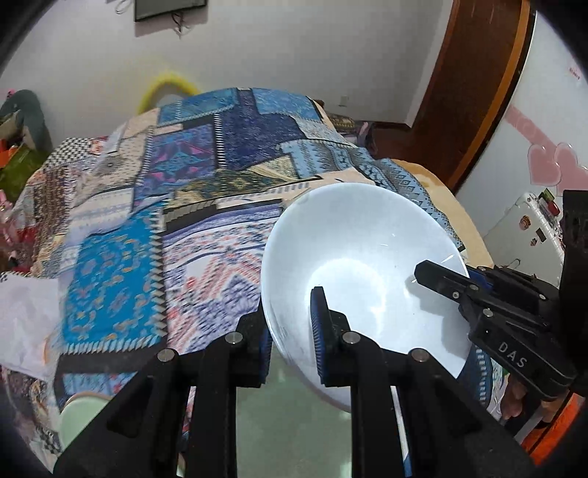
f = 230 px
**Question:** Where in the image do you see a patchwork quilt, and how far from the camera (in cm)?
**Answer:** (191, 206), 28.6 cm

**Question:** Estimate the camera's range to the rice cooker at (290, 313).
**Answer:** No rice cooker in view, so I can't say.

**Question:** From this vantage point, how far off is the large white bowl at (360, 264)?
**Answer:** 16.8 cm.

